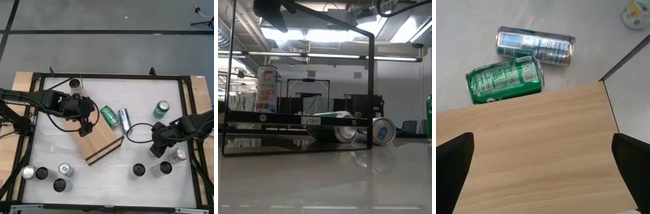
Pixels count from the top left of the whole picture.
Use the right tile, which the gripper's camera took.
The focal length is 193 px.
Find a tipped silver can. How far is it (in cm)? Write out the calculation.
Pixel: (534, 45)
Edges: (496, 40), (573, 51)
Span in pixels = √((573 − 496)² + (51 − 40)²) = 78 px
True span ≈ 13.4 cm
Distance = focal length × true span ÷ span in pixels = 193 × 13.4 ÷ 78 = 33.2 cm
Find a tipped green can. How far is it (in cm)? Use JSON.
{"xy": [503, 79], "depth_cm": 30.2}
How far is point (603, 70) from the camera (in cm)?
36.6
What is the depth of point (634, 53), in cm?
22.9
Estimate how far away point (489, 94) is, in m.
0.30
